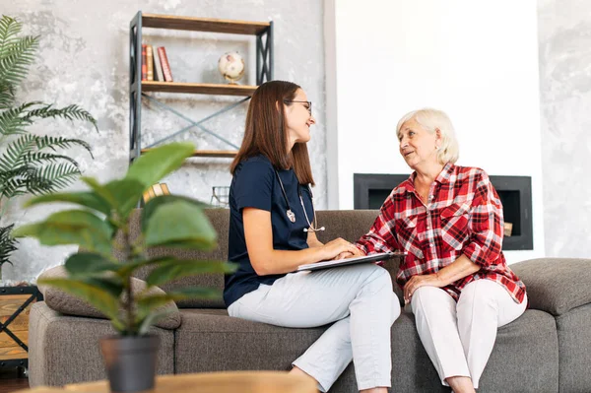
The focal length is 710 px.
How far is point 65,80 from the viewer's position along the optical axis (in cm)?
451

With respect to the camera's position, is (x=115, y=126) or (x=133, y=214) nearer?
(x=133, y=214)

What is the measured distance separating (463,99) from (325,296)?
3.21 m

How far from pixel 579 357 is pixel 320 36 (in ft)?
10.4

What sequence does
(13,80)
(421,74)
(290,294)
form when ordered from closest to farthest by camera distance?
(290,294), (13,80), (421,74)

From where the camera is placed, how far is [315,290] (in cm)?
211

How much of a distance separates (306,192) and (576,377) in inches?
45.0

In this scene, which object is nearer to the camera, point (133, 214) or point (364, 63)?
point (133, 214)

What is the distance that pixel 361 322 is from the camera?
2.04 metres

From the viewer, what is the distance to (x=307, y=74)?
16.4 feet

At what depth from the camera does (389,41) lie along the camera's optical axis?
487cm

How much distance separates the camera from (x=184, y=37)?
15.7 ft

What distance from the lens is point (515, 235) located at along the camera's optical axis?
200 inches

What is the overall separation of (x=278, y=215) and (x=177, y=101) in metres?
2.66

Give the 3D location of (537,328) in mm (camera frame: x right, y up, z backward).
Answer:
(824, -450, -2426)

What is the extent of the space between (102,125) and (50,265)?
3.08ft

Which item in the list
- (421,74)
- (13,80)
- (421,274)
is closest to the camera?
(421,274)

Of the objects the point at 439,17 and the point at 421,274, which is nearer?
the point at 421,274

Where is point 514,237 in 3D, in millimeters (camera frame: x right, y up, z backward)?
(1547, -292, -5023)

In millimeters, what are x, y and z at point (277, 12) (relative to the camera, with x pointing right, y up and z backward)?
(-128, 1290, -4984)

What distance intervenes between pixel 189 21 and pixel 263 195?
269 centimetres

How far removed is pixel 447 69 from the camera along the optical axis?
16.3ft

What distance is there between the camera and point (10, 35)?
423 cm
